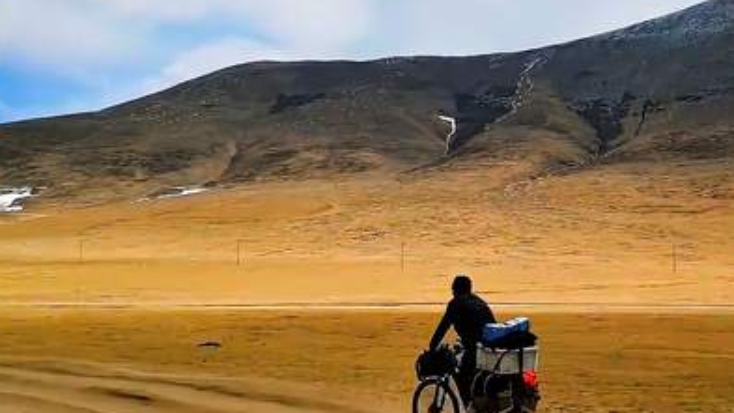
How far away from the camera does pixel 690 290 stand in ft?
148

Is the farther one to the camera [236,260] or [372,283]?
[236,260]

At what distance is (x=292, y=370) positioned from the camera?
18934 mm

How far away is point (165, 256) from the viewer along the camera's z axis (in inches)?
2963

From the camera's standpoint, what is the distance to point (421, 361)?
12598 millimetres

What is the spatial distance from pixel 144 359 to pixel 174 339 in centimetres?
408

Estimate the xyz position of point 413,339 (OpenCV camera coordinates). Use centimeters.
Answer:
(118, 335, 2482)

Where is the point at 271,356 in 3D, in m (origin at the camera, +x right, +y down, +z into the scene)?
(-2.03, 3.21, 21.37)

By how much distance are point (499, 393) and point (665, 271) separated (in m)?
49.0

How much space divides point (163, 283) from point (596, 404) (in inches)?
1610

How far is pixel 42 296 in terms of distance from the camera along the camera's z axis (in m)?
45.8

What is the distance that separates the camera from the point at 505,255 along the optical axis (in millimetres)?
72349

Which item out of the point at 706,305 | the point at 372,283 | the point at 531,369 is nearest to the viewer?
the point at 531,369

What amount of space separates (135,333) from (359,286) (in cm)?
2413

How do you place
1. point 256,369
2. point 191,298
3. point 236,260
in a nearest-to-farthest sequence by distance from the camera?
1. point 256,369
2. point 191,298
3. point 236,260

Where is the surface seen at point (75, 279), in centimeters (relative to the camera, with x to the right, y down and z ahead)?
(-1610, 407, 5624)

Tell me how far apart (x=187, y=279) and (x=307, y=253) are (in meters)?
24.1

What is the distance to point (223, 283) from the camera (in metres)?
53.5

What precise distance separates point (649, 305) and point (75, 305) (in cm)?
2205

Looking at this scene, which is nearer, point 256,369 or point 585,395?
point 585,395

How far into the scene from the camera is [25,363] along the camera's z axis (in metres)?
20.8

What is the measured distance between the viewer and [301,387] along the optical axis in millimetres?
16888

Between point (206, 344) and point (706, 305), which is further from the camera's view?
point (706, 305)
